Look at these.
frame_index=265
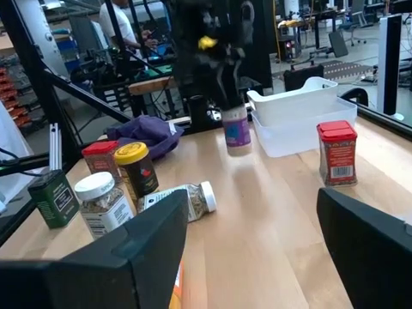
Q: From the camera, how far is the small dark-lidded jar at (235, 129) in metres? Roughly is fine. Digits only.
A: 0.5
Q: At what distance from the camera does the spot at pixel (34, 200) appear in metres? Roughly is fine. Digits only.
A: 0.5
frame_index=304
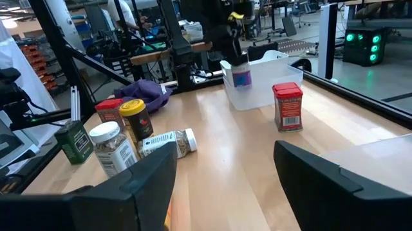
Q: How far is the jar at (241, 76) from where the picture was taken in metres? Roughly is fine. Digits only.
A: 0.5
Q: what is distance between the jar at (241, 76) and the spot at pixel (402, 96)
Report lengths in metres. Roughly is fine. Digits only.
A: 2.8
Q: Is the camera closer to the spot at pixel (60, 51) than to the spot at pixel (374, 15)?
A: Yes.
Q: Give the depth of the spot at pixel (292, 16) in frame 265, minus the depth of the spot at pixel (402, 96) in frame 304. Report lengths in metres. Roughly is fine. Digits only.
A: 2.0
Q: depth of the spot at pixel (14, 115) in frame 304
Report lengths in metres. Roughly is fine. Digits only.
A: 0.7
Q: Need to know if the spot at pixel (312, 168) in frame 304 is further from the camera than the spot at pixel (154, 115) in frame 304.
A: No.
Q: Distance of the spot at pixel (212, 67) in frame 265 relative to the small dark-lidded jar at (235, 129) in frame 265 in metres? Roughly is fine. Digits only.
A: 0.1
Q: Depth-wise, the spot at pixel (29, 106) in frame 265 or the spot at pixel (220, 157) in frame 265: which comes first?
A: spot at pixel (220, 157) in frame 265
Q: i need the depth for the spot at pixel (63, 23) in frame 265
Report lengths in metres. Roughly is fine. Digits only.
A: 4.2
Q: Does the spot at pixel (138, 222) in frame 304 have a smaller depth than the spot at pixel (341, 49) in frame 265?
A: Yes.
